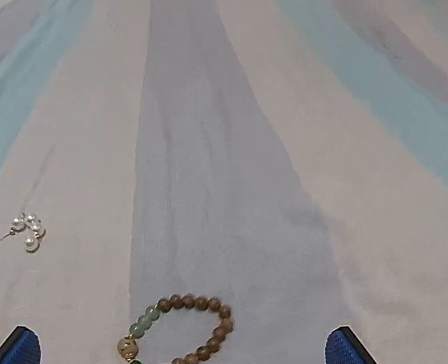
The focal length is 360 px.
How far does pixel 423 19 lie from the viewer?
0.789 meters

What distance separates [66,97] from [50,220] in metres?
0.226

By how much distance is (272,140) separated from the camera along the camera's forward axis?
1.142 feet

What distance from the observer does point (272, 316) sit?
20.6cm

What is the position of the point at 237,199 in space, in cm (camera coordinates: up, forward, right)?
(-1.4, 28.2, 1.1)

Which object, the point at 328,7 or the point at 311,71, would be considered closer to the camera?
the point at 311,71

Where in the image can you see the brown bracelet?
(178,339)

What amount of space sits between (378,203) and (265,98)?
7.60 inches

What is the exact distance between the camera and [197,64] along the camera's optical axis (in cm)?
48.8

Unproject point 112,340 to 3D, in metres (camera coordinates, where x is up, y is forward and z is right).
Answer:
(-0.093, 0.187, -0.065)

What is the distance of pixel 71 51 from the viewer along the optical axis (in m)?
0.544

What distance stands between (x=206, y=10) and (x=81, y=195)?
0.558 meters

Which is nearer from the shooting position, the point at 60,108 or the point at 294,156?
the point at 294,156

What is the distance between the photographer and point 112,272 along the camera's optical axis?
0.223m

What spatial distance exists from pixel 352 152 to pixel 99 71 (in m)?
0.353

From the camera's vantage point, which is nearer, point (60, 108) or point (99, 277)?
point (99, 277)

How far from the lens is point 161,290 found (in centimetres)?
21.5

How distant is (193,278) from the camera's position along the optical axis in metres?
0.223
